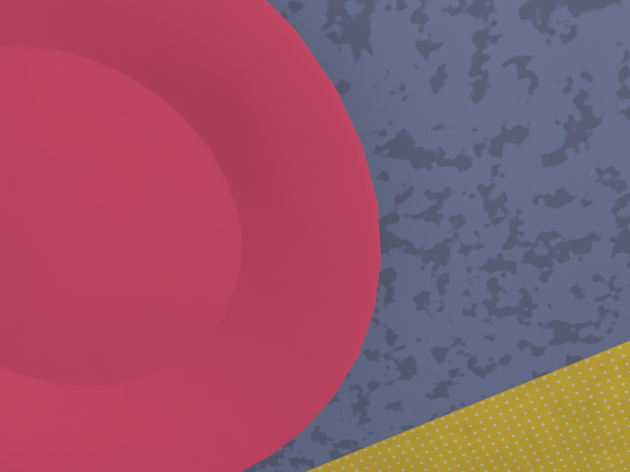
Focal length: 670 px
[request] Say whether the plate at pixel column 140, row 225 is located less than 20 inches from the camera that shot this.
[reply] yep
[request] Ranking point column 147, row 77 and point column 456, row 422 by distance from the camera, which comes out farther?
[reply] point column 456, row 422
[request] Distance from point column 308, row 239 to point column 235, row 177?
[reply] about 1.4 inches
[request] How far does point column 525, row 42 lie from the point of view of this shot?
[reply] about 8.9 inches
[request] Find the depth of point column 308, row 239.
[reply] about 9.7 inches
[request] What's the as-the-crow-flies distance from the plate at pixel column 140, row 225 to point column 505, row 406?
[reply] about 44.0 inches
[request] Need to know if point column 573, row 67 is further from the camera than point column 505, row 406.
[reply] nope
